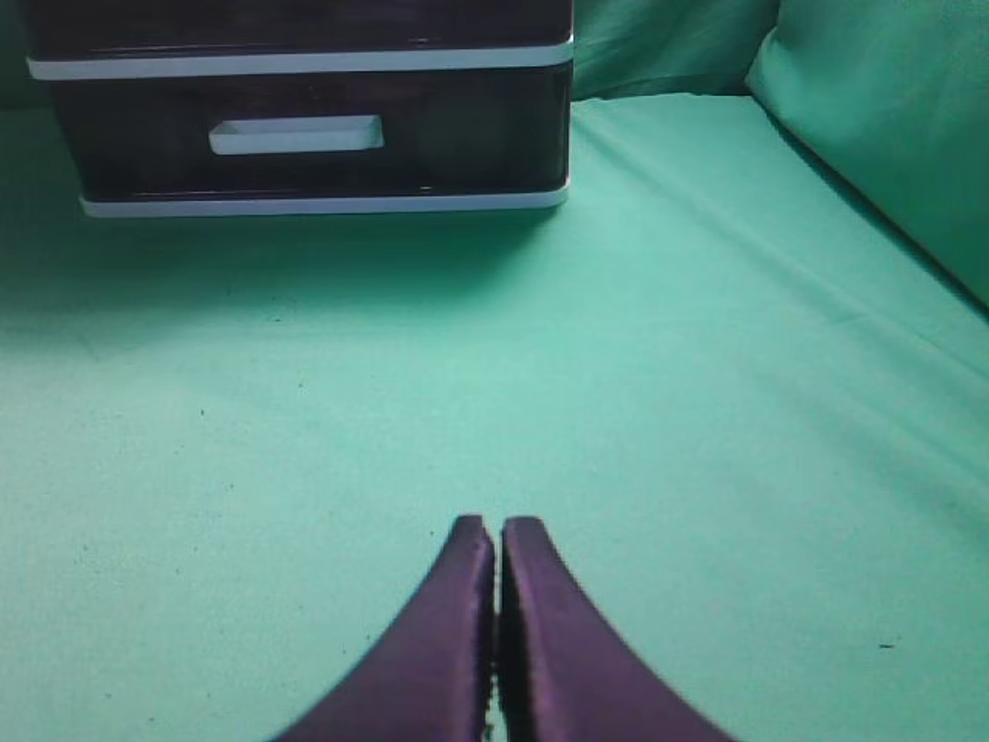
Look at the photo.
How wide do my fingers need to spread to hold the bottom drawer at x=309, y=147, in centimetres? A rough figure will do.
Around 9 cm across.
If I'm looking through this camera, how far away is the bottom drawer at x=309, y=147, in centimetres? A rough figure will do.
Roughly 46 cm.
